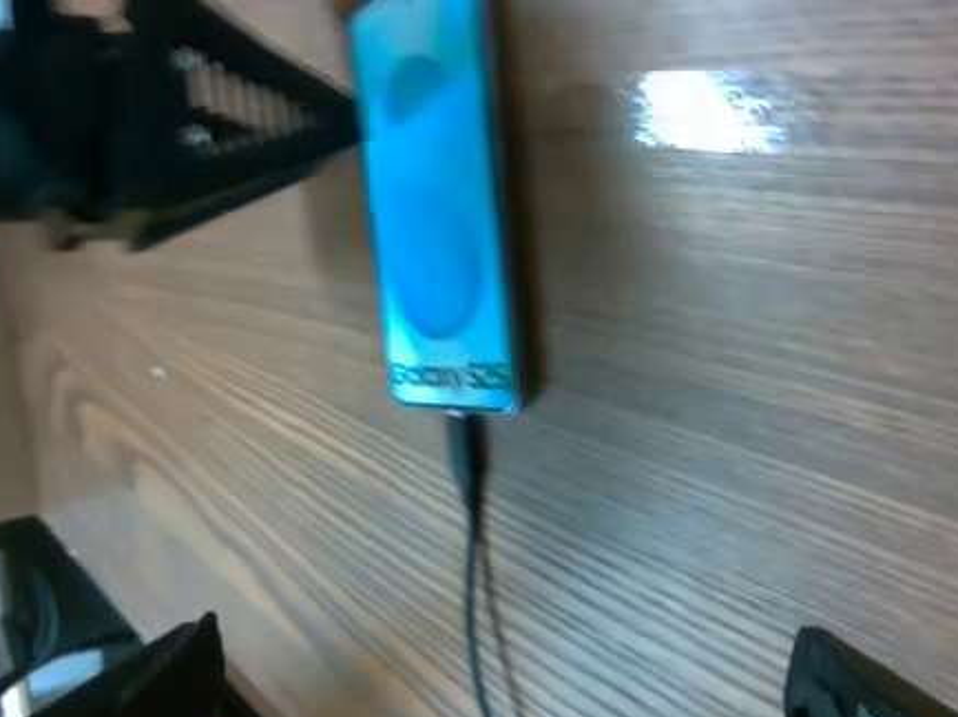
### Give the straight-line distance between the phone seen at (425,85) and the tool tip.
I'd put it at 19.6 centimetres.

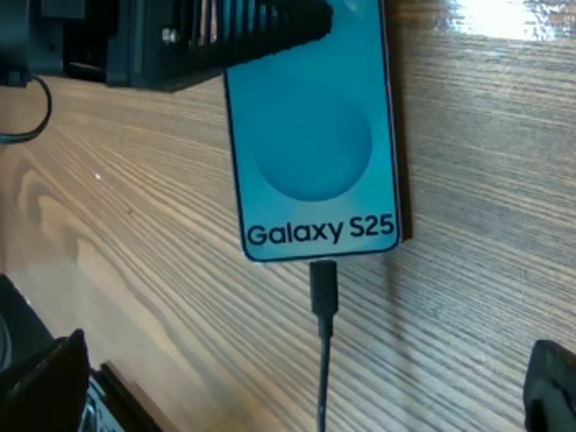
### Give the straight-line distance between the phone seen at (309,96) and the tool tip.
I'd put it at 14.8 centimetres.

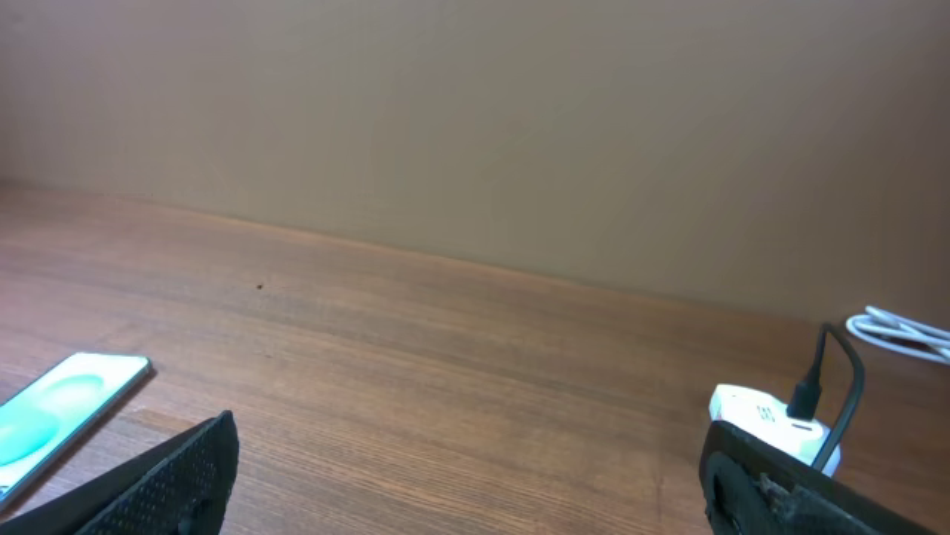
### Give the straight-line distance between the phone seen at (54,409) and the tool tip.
I'd put it at 38.9 centimetres.

